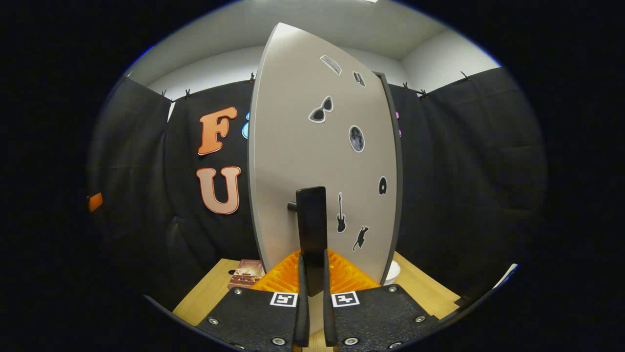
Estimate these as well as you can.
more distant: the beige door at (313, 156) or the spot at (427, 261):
The spot at (427, 261).
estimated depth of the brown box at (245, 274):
551 mm.
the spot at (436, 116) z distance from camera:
877 mm.
